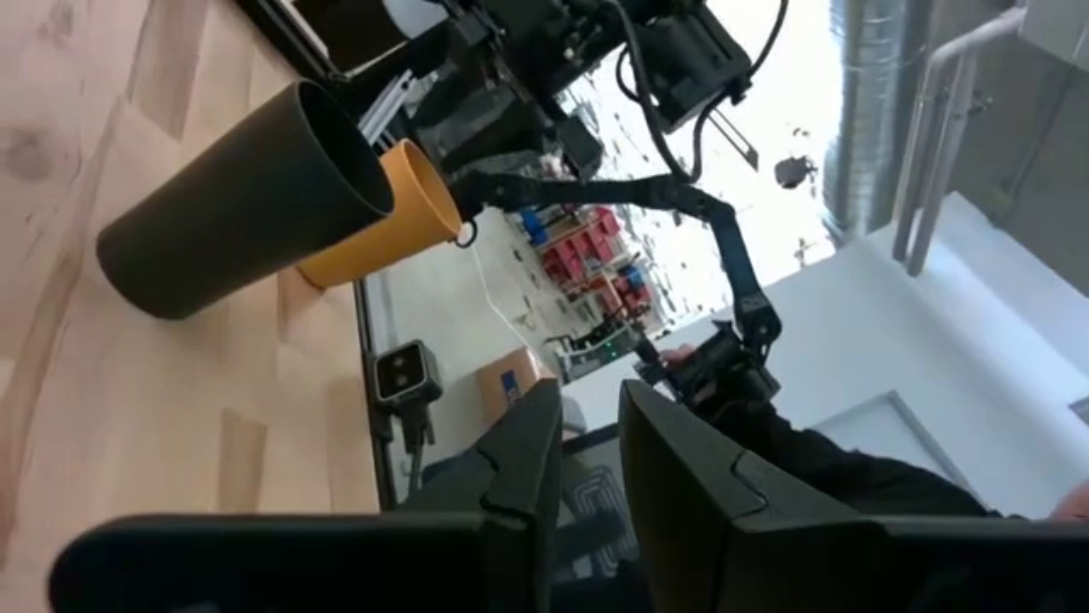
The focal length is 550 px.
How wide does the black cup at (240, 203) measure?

64 mm.

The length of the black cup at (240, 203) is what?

146 mm.

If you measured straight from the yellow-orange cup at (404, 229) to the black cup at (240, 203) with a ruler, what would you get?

168 mm.

